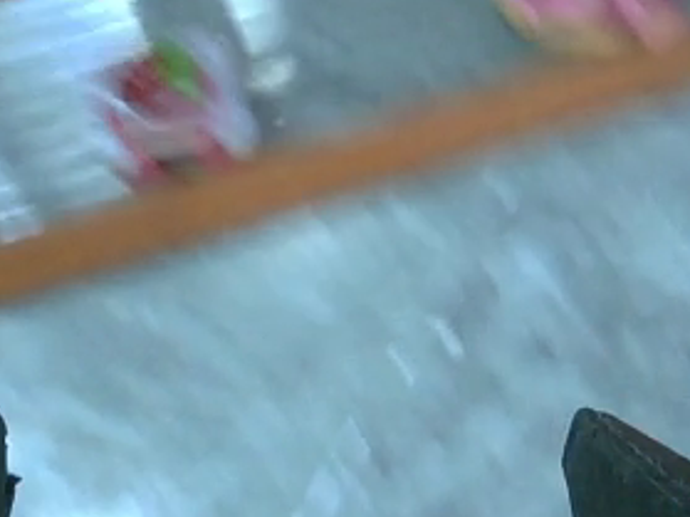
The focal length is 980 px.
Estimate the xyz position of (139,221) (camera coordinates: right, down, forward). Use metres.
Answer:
(-0.069, -0.012, 0.326)

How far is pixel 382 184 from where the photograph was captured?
332mm

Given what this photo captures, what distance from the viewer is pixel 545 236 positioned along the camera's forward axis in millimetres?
349

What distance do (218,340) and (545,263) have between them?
0.119 metres

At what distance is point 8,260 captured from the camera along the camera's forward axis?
32.3cm

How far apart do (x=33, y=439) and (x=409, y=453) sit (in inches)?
5.29

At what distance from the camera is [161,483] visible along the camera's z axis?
34.0 centimetres

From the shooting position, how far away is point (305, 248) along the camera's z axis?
348 mm

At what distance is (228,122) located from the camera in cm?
31.7

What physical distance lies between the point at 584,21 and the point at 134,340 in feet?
0.620

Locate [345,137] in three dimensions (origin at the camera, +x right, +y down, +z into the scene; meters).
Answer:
(0.000, -0.040, 0.328)

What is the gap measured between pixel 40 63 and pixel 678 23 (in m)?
0.224

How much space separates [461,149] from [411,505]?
125mm

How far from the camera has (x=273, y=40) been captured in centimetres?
35.4

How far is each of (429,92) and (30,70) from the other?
14.4 cm

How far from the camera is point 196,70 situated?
0.980ft

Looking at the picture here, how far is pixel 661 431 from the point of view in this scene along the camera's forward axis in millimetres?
342

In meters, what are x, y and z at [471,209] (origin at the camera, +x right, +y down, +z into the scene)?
(0.045, -0.017, 0.350)
